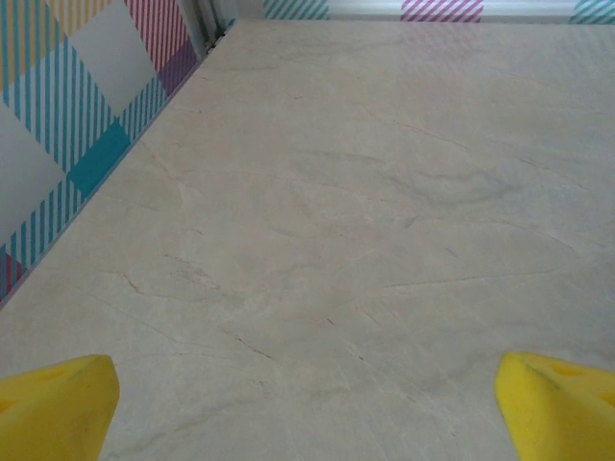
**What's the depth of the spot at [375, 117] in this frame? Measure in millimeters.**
330 millimeters.

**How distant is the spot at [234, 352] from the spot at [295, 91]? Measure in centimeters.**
25.9 centimeters.

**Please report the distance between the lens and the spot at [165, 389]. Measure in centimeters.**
21.2 centimeters.

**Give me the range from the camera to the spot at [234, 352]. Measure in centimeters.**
21.9 centimeters.

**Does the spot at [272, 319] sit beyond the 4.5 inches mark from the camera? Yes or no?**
Yes.

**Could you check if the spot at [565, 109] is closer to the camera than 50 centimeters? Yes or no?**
Yes.

